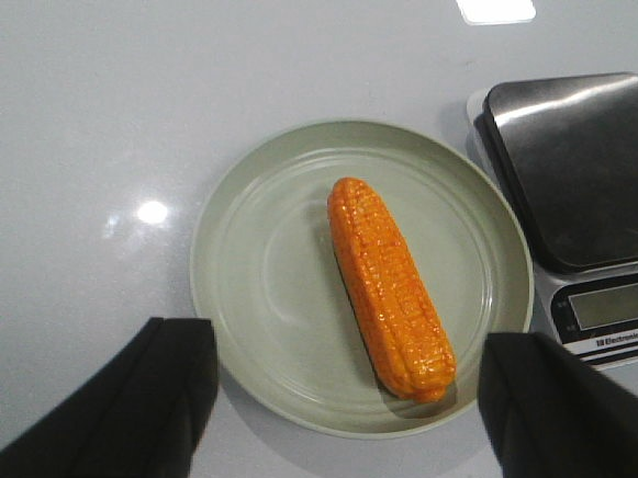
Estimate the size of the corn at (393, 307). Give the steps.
Physical size ~ 13.3 cm
Opposite edges: (345, 177), (429, 401)
Size in pixels = sqrt((429 - 345)**2 + (401 - 177)**2) = 239 px
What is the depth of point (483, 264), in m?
0.339
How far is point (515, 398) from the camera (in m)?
0.089
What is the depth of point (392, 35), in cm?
42.9
